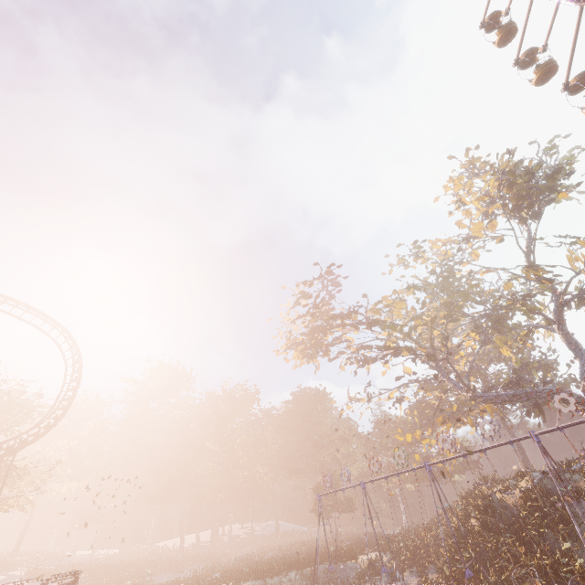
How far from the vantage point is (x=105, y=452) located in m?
63.3

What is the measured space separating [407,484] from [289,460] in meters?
29.6

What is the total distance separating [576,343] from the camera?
24.3 meters

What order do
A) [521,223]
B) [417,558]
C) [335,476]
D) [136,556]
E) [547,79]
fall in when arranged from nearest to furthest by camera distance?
1. [547,79]
2. [417,558]
3. [521,223]
4. [335,476]
5. [136,556]

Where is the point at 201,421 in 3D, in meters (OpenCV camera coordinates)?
(-22.08, 31.40, 71.00)

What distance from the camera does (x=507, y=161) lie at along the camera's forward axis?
27672 mm

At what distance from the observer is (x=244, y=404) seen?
7988 cm

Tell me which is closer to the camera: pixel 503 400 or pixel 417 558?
pixel 503 400

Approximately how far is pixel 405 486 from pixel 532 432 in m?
65.5

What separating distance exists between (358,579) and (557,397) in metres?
23.2

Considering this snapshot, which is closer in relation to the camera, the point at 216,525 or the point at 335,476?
the point at 335,476

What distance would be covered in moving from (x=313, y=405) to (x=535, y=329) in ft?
146

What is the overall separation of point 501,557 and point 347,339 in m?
18.4

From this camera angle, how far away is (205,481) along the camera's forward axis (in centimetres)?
6219

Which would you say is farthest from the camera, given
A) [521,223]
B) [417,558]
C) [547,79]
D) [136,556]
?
[136,556]

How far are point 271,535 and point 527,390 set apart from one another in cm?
8425

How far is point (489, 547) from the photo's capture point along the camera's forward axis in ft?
59.3

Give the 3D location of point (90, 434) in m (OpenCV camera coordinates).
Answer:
(-44.62, 31.46, 64.75)

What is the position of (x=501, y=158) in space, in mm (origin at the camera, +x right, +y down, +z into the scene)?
(19804, -12697, 27734)

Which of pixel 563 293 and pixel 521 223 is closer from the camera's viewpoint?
pixel 563 293

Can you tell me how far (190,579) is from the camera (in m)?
34.1

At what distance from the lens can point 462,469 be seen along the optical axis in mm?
50219

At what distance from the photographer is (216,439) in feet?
224
